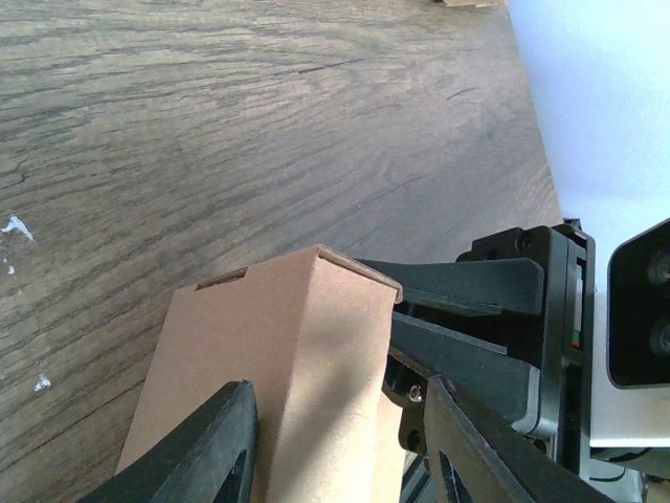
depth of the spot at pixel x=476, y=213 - 0.432m
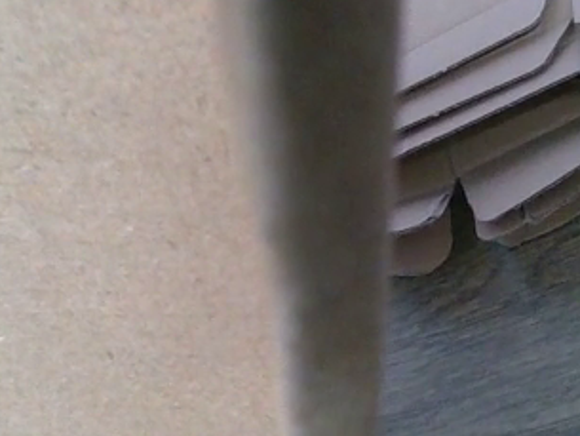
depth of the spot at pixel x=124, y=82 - 0.071m
